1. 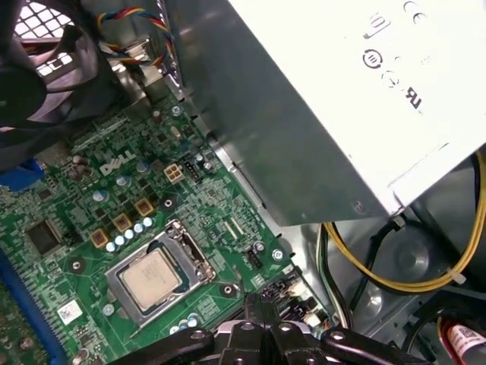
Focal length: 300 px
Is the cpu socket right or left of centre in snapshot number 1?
left

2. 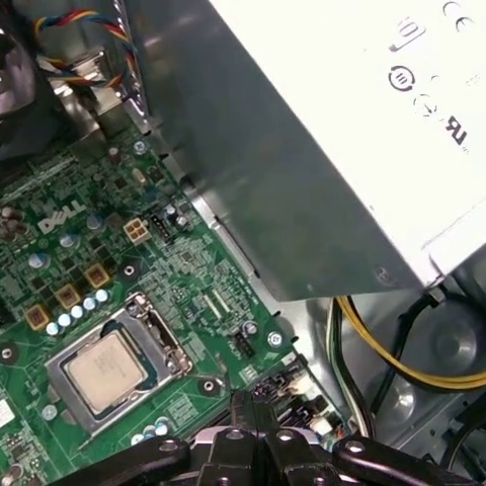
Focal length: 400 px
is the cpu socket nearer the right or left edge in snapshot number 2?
left

